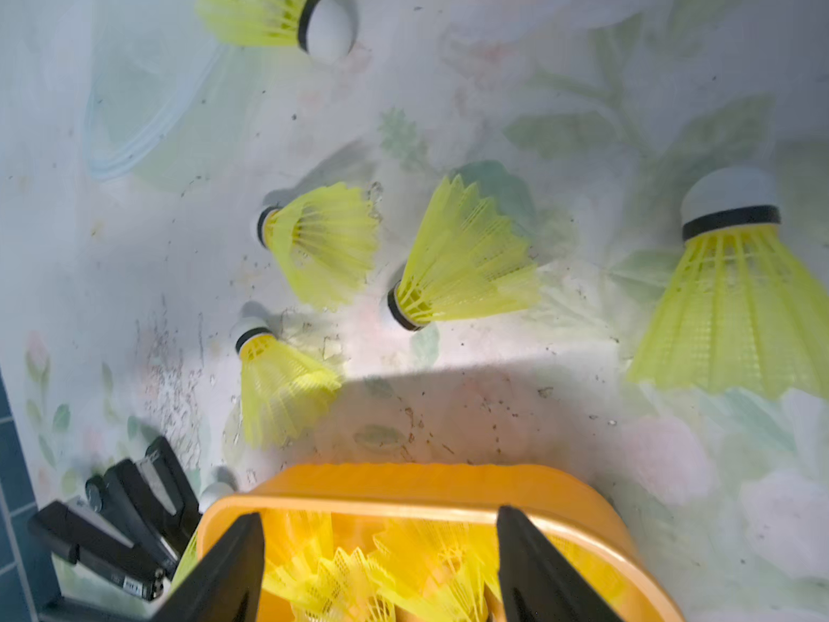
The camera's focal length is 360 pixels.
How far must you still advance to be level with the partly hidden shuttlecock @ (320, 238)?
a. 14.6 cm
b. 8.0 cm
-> a
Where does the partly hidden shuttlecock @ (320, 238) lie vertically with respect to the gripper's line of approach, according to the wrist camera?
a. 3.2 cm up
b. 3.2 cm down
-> a
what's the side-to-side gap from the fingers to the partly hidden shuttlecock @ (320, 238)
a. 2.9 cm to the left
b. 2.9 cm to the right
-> a
